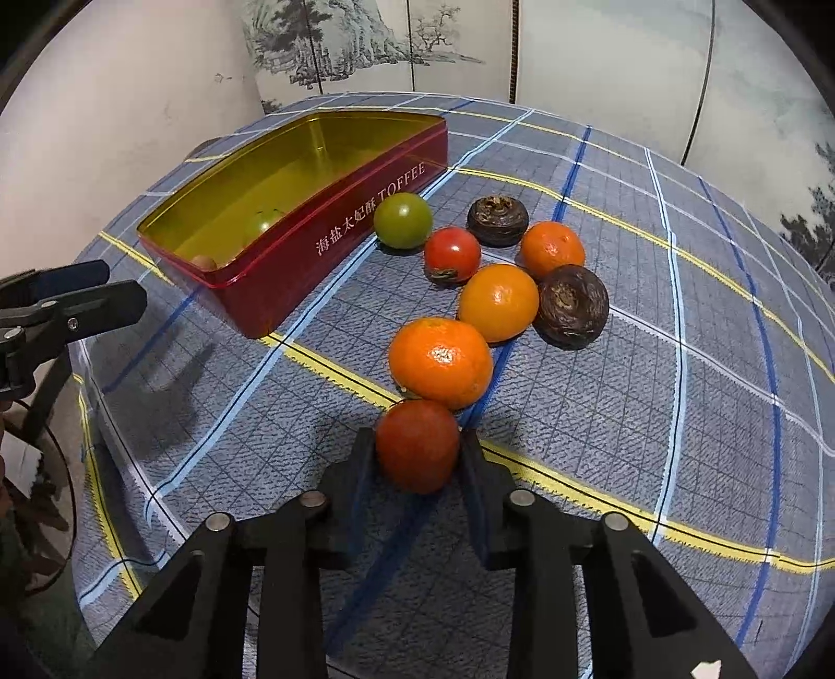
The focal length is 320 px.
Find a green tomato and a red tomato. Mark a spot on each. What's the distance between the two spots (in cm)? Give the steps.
Green tomato: pixel (403, 220), depth ≈ 17.0 cm
Red tomato: pixel (417, 460), depth ≈ 9.8 cm
Offset across the image ≈ 11.0 cm
Depth offset = 17.0 - 9.8 = 7.2 cm
Distance = √(offset across the image² + depth offset²) = √(11.0² + 7.2²) = 13.1 cm
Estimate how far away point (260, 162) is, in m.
0.26
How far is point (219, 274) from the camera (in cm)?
12.6
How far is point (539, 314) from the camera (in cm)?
14.6
